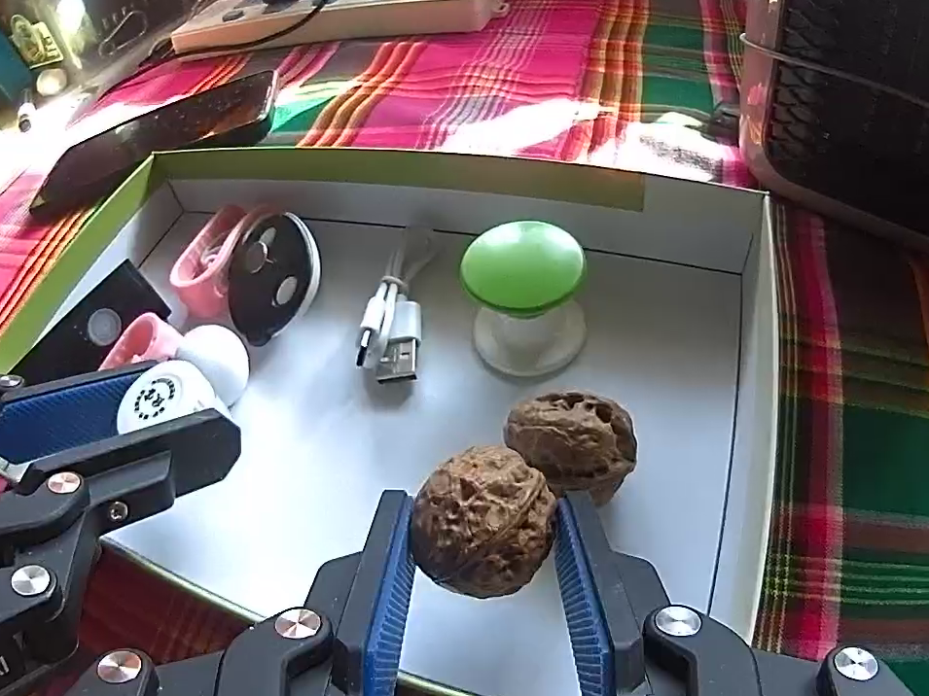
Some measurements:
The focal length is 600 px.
(1) If a tool sweeps the green-topped knob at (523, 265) rightward in the camera image, does the green-topped knob get closer to the dark heater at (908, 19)?
Solution: yes
(2) Which side of the green-topped knob, right or left in the camera view, faces away from the dark heater?
Solution: left
(3) If y increases upward from the bottom of the image, is the y of the dark heater minus the y of the green-topped knob positive or negative?
Solution: positive
